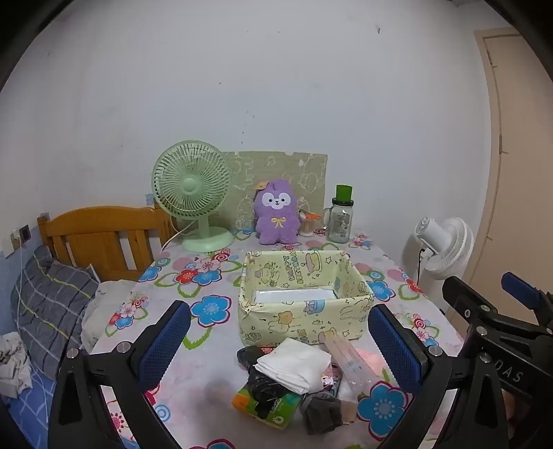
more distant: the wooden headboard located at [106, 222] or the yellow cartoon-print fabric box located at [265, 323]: The wooden headboard.
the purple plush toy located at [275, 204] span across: 12.8 cm.
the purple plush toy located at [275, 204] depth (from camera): 66.0 cm.
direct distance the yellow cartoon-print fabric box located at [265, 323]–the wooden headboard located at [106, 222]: 82.8 cm.
